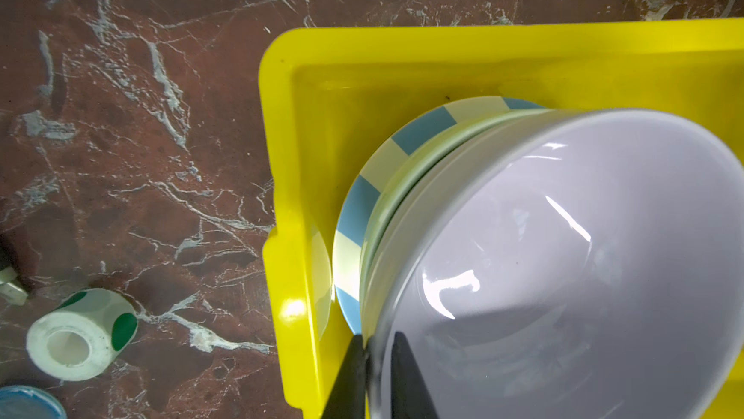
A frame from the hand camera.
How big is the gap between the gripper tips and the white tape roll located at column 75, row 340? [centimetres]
25.5

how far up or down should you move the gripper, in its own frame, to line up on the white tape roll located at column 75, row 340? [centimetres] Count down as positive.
10.2

